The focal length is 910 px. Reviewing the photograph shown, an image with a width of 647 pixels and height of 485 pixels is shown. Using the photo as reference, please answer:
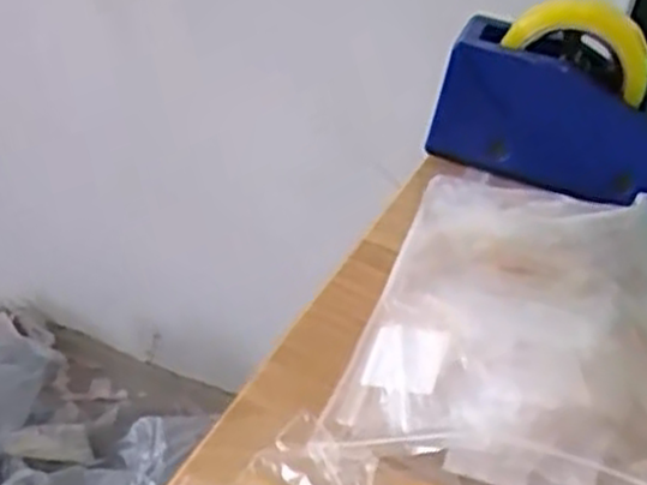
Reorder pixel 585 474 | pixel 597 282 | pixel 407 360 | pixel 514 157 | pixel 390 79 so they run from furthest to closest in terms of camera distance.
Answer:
pixel 390 79
pixel 514 157
pixel 597 282
pixel 407 360
pixel 585 474

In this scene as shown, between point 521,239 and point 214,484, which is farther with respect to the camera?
point 521,239

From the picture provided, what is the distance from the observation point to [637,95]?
0.67 m

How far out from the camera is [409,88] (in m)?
1.29

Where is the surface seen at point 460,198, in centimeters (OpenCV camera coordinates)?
(9.0, -2.9, 61.7)

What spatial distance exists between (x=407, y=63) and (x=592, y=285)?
2.530 feet

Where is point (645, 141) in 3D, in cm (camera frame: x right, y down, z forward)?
(22.8, -7.2, 67.4)

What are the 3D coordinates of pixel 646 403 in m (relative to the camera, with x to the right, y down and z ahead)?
(0.164, 0.083, 0.483)

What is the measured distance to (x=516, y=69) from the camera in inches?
26.27

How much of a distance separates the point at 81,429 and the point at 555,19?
2.135ft

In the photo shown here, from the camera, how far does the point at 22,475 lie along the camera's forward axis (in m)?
0.92

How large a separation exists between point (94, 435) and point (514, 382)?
684 millimetres

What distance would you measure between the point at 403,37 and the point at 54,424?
0.69 m

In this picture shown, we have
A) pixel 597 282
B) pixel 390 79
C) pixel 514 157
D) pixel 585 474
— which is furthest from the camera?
pixel 390 79

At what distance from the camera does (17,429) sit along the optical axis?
0.98 meters

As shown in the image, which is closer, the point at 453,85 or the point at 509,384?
the point at 509,384

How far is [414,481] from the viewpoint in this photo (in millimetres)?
463

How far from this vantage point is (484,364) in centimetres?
48.8

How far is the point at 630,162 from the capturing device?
0.68m

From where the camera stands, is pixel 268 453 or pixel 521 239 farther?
pixel 521 239

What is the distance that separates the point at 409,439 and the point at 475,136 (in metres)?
0.32

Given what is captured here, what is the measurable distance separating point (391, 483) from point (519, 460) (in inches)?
2.49

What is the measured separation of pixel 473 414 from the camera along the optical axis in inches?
18.42
